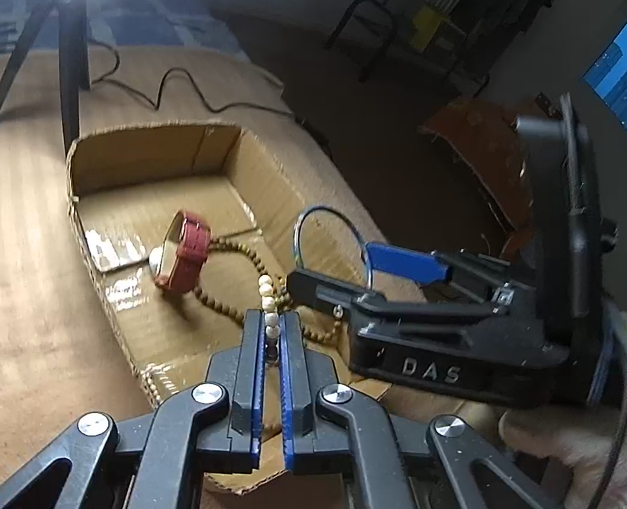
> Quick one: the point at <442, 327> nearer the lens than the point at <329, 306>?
yes
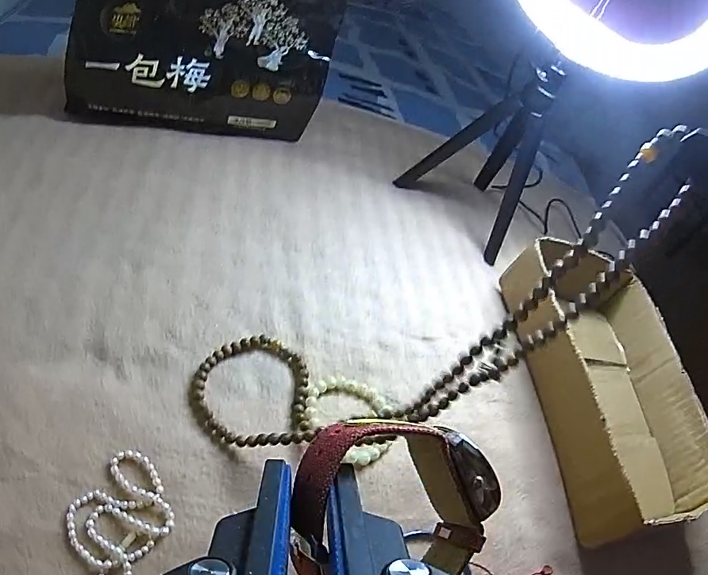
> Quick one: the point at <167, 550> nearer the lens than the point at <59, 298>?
yes
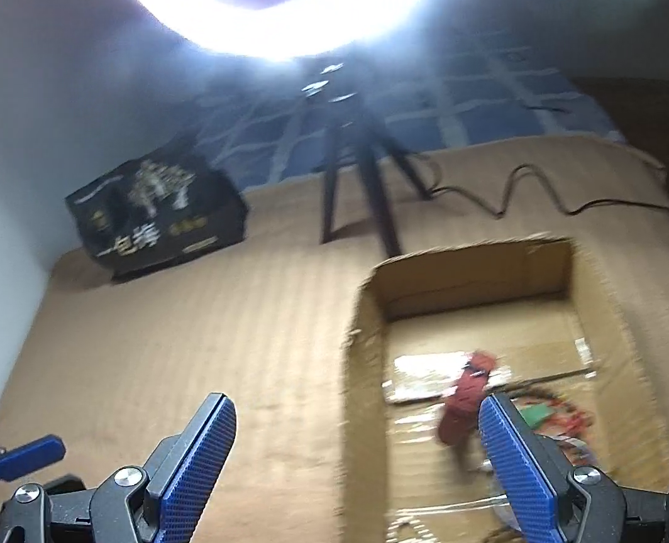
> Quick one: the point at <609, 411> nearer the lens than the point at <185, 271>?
yes
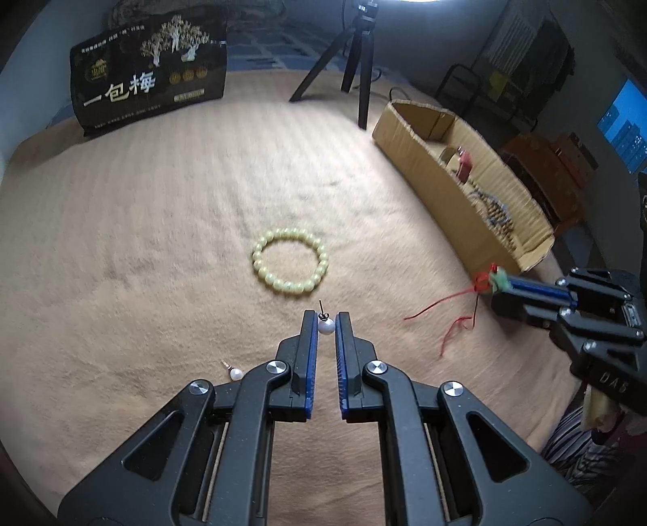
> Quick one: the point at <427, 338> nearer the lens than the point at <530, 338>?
yes
